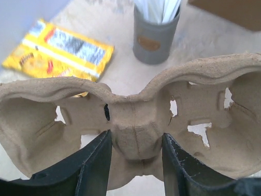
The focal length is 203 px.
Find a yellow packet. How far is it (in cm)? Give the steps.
Position in the image: (59, 51)
Endpoints: (21, 42), (102, 73)
Apparent size = √((102 - 21)² + (73 - 42)²) = 87 px
True size ≈ 22.8 cm
Depth = focal length · true size / apparent size = 203 · 22.8 / 87 = 53.2 cm
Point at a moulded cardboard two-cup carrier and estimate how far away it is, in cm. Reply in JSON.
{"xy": [140, 119], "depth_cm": 13.5}
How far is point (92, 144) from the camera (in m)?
0.113
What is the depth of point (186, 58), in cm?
58.0
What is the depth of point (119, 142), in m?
0.144
